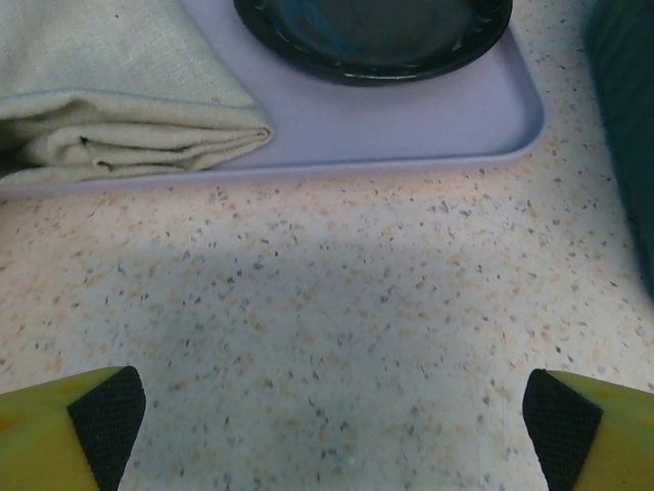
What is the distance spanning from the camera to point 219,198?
177mm

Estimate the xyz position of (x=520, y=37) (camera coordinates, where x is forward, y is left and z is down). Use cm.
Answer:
(23.0, -11.3, -12.1)

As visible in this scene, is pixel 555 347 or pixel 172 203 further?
pixel 172 203

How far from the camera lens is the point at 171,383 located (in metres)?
0.144

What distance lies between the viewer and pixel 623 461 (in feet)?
0.209

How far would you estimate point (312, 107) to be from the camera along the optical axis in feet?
0.641

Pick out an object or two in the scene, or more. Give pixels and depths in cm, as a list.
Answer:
- lavender tray (409,123): 19.4 cm

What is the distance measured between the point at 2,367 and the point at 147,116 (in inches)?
4.21

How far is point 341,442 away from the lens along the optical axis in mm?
137

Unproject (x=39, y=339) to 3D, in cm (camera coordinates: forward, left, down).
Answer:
(14.9, 10.9, 3.6)

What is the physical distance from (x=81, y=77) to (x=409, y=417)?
0.201m

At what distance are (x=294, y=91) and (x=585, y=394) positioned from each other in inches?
6.91

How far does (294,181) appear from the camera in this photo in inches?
7.18

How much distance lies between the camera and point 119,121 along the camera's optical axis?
15.1cm

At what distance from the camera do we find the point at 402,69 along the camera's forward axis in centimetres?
18.9

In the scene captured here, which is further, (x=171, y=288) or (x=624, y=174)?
(x=624, y=174)

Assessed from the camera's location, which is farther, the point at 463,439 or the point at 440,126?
the point at 440,126

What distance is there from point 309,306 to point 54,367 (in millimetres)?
96
